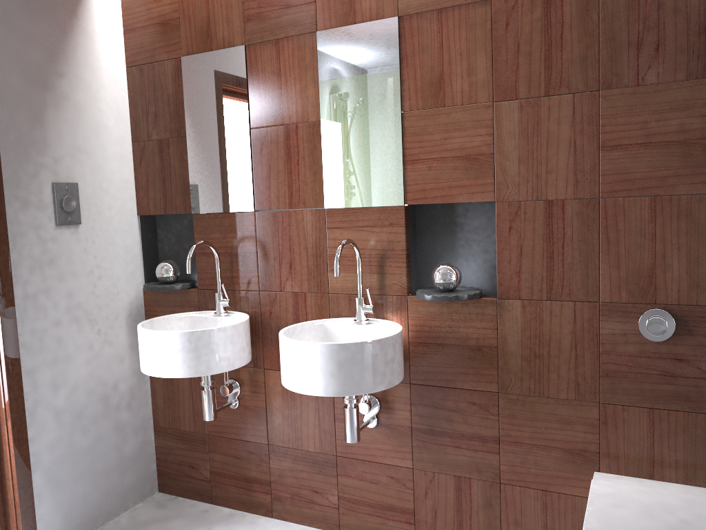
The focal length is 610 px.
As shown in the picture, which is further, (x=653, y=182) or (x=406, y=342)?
(x=406, y=342)

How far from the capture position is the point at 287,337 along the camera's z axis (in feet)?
6.92

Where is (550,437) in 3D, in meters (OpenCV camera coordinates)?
(0.64, 0.56, 1.99)

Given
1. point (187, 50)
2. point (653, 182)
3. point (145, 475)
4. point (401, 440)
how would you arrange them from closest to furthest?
point (653, 182), point (401, 440), point (187, 50), point (145, 475)

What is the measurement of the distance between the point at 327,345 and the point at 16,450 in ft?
4.10

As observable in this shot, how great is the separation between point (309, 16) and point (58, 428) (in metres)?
1.81

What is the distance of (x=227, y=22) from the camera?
2.37 metres

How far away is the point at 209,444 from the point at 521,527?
1.33 metres

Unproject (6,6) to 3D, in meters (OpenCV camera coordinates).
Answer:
(-1.22, -0.91, 2.15)

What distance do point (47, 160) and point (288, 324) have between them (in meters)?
1.09

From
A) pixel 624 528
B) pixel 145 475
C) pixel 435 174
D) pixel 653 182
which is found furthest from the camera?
pixel 145 475

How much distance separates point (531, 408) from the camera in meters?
2.01

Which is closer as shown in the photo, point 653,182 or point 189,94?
point 653,182

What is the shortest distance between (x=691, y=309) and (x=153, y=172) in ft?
6.86

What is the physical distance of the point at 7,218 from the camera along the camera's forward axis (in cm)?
215

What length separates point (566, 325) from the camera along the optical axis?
1930 millimetres

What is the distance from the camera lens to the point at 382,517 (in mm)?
2303

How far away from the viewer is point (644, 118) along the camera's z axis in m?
1.77

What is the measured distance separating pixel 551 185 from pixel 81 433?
78.9 inches

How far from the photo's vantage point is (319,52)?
221 centimetres

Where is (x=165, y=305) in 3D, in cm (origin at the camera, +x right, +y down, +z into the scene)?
(-82, 18, 268)

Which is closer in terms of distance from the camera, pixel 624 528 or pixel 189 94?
pixel 624 528

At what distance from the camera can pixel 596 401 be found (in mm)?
1914
